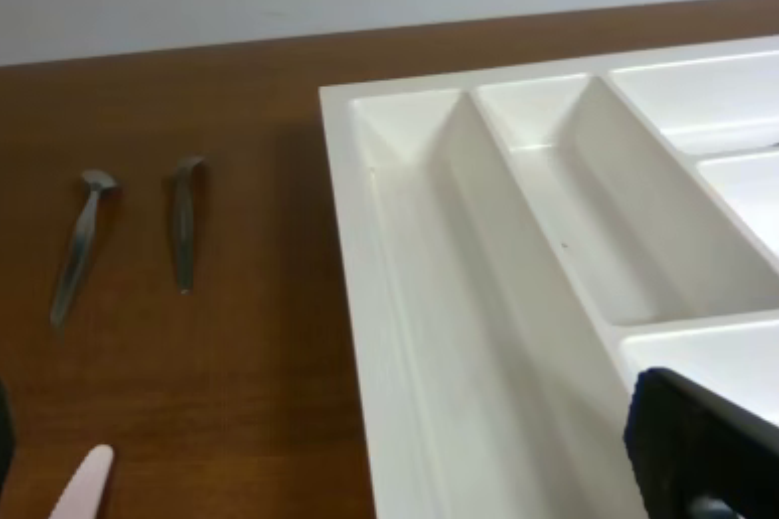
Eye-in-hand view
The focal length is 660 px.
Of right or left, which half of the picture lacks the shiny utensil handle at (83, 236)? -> Right.
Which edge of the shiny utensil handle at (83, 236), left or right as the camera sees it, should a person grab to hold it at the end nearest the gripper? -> Right.
